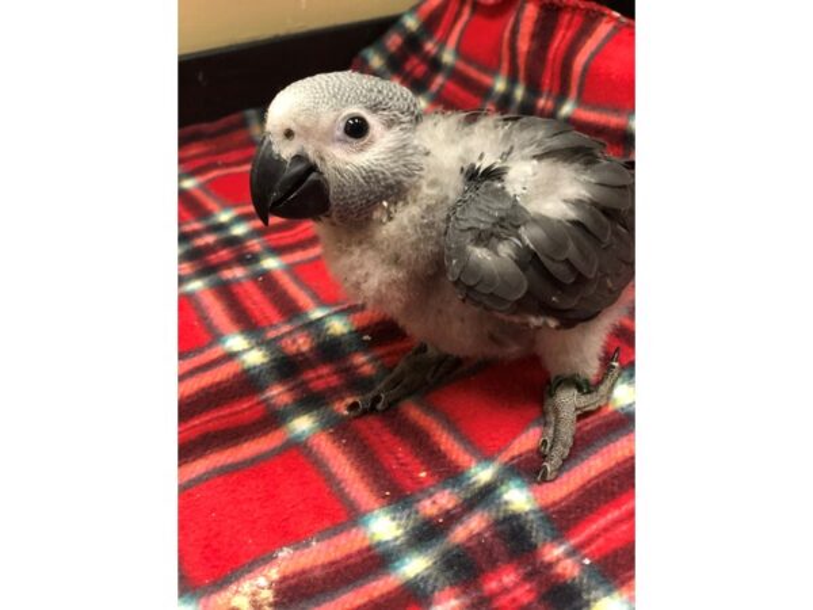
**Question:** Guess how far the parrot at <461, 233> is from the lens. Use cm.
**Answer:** 39.7

